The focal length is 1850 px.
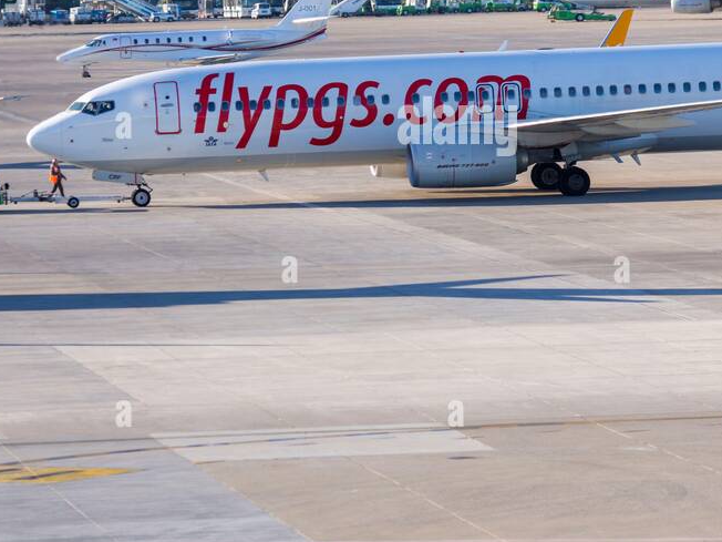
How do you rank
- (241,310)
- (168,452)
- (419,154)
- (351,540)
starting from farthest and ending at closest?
(419,154), (241,310), (168,452), (351,540)

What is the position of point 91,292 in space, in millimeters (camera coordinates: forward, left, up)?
(41944, 6023, -461)

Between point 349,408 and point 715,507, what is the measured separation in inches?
306

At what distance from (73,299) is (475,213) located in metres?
16.2

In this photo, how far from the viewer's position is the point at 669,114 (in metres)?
56.5

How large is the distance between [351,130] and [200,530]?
34509mm

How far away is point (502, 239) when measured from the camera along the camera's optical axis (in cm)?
4827

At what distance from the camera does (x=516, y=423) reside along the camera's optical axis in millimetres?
28128

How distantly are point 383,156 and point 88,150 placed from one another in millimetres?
8954

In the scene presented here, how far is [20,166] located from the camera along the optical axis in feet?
231

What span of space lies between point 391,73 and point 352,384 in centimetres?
2694

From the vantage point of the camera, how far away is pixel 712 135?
2274 inches

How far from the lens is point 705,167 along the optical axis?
63.9m

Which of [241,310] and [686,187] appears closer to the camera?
[241,310]

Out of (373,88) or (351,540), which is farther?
(373,88)

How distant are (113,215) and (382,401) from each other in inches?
1065

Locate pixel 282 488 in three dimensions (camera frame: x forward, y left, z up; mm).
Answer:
(24760, 1025, -2861)

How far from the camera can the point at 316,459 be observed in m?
26.3

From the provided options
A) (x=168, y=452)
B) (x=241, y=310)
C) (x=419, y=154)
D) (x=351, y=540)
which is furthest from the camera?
(x=419, y=154)

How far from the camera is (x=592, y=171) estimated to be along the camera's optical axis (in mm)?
65132

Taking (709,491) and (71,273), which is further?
(71,273)

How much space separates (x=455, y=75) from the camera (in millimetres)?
57507

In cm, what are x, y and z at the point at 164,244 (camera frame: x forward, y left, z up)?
(4927, 517, 71)
